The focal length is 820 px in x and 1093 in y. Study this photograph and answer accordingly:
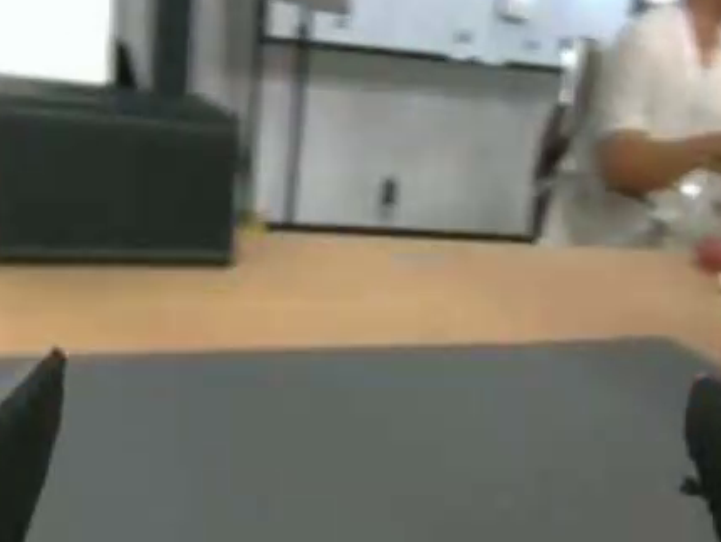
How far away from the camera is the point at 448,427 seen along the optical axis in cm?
49.5

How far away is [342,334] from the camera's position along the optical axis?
23.62 inches

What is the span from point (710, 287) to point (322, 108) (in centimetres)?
245.7

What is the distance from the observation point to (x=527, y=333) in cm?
66.9

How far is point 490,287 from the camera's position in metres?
0.77

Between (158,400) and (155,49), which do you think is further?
(155,49)

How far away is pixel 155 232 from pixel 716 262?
67.5 centimetres

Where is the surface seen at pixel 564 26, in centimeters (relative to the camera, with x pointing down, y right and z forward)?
(-73.9, 82.9, 351.5)

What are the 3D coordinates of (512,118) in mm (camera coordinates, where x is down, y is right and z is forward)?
(-484, 653, 3678)

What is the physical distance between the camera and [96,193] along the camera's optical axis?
2.064 feet

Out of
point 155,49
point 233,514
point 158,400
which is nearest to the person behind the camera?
point 233,514

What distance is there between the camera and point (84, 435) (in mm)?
409

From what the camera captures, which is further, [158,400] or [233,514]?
[158,400]

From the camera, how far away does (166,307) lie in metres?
0.59

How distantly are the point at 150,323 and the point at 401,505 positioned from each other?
23.3 centimetres

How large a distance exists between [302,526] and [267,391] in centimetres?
12.4

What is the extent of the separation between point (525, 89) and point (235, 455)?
340.9 centimetres

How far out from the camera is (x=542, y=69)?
11.562ft

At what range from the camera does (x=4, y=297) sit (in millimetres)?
556

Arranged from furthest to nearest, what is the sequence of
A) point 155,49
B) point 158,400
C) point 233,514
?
point 155,49
point 158,400
point 233,514

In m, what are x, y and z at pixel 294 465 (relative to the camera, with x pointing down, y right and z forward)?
(0.077, -0.035, 0.422)

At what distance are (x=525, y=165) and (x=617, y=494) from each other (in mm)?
3371
